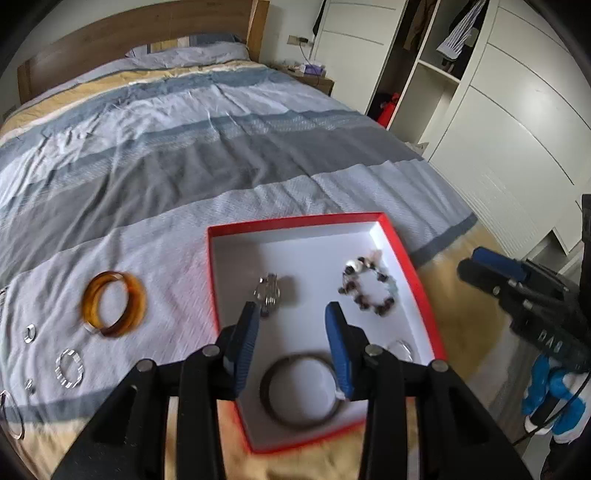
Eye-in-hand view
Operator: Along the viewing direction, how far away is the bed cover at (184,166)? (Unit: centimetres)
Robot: 30.5 cm
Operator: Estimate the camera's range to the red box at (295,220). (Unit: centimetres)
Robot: 23.3 cm
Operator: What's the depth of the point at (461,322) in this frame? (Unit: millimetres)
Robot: 234 mm
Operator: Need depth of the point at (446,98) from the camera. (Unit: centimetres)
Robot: 109.9 cm
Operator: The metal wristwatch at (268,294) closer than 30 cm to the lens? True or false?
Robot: true
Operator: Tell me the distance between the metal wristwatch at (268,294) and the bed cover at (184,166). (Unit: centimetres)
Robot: 24.0 cm
